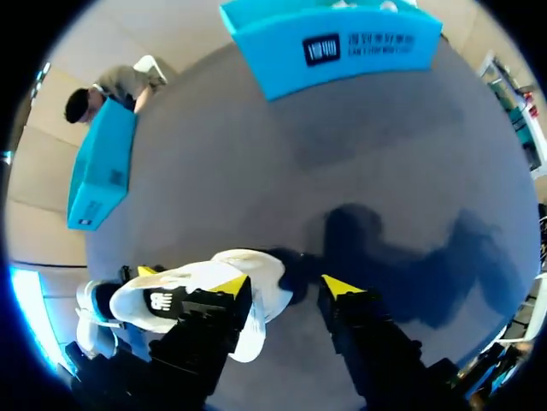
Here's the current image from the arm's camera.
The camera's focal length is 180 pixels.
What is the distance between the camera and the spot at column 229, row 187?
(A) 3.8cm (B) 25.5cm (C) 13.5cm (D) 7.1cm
(B) 25.5cm
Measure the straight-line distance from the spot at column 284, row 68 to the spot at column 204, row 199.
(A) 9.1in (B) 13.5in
(A) 9.1in
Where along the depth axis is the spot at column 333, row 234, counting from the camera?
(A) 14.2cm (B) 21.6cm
(B) 21.6cm
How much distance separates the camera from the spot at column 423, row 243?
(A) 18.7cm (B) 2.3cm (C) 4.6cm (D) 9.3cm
(A) 18.7cm
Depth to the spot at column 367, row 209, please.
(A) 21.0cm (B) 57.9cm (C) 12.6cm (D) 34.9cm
(A) 21.0cm
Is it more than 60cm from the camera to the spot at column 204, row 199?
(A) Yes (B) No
(B) No
